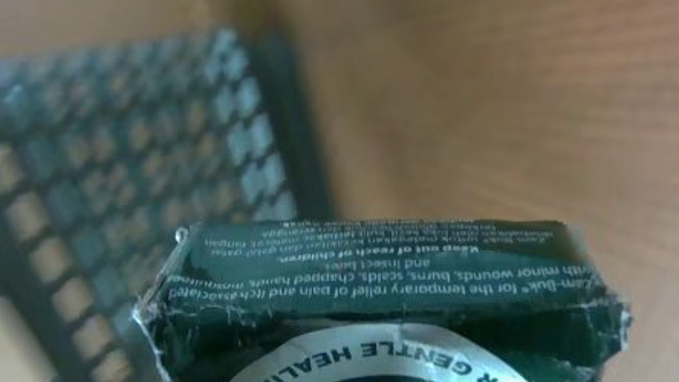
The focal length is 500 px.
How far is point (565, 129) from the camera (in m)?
0.185
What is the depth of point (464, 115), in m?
0.239
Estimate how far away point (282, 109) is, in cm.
43.2
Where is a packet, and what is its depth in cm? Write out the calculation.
Pixel: (384, 350)
Opposite edges: (159, 365), (601, 365)
Span in pixels = 601 - 159 = 442 px
True span ≈ 5.3 cm
Distance = focal length * true span / span in pixels = 500 * 5.3 / 442 = 6.0 cm
